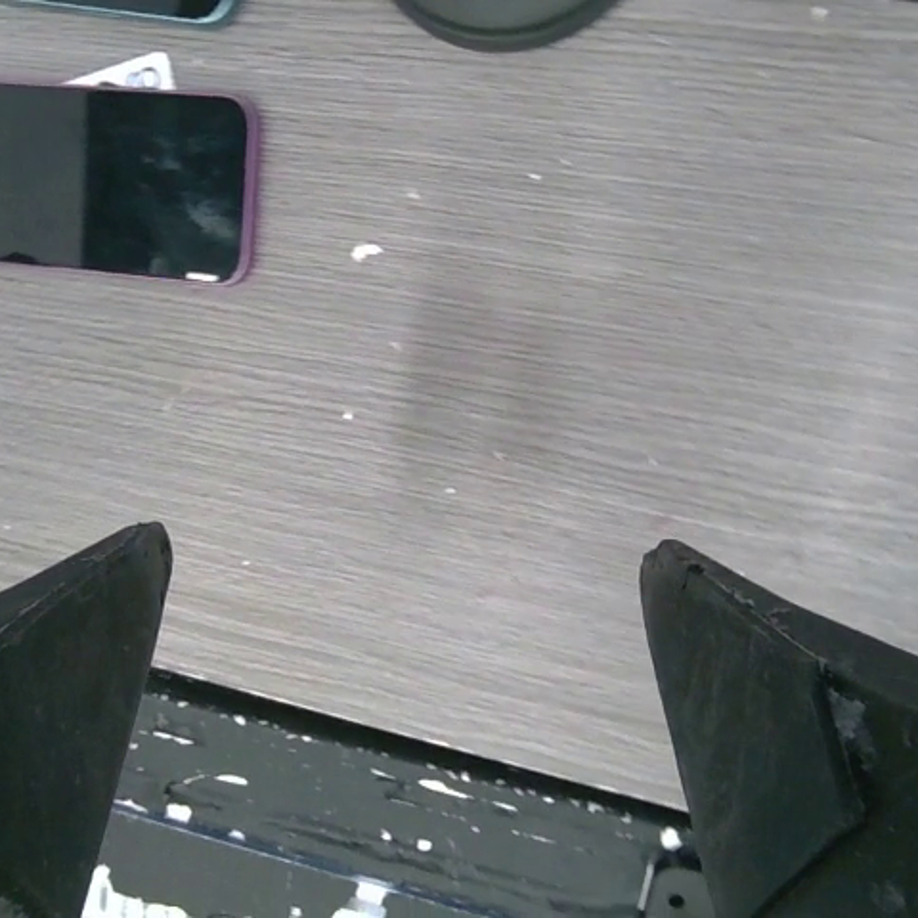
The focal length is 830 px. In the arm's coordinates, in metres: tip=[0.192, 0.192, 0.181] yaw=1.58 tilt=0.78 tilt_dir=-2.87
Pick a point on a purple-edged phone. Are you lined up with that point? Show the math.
Purple-edged phone: at (81, 176)
Where the gripper would land, going straight down: (520, 446)
Gap right in the image ≈ -0.172 m
Gap up in the image ≈ 0.104 m
Image right, in the arm's axes = (cos(yaw), sin(yaw)) = (cos(1.58), sin(1.58)) = (-0.009, 1.000)
Image up, in the arm's axes = (-sin(yaw), cos(yaw)) = (-1.000, -0.009)
Move = gap right × image right + gap up × image up = -0.172 × (-0.009, 1.000) + 0.104 × (-1.000, -0.009) = (-0.102, -0.173) m
Goal = tip + move = (0.192, 0.192) + (-0.102, -0.173) = (0.090, 0.019) m
Length of the move = √((-0.102)² + (-0.173)²) = 0.201 m
Lined up (within 0.02 m)? 0.201 ≥ 0.02, so no
